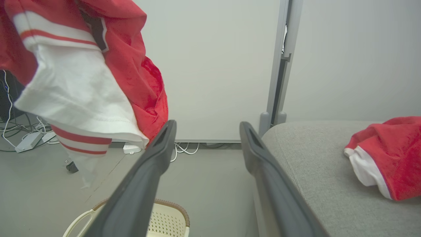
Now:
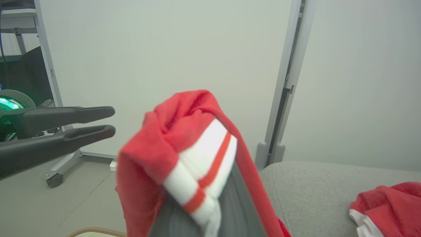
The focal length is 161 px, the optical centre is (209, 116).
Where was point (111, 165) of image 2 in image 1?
[124, 148]
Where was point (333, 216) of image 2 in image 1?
[329, 156]
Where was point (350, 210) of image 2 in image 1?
[345, 149]
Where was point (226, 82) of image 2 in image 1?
[226, 56]
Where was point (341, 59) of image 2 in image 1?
[336, 22]
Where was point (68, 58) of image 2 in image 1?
hidden
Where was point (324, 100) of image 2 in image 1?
[321, 65]
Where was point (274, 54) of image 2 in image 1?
[270, 23]
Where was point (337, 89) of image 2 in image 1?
[333, 53]
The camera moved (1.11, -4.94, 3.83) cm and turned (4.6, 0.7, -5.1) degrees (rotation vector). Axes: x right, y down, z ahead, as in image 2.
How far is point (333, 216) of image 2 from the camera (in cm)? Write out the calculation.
Same point in image 1: (329, 156)
Lens distortion: too large to triangulate
Depth by eye ~ 26.6 cm
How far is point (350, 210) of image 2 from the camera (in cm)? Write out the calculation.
Same point in image 1: (345, 149)
Lens distortion: too large to triangulate
Depth by eye ~ 25.8 cm
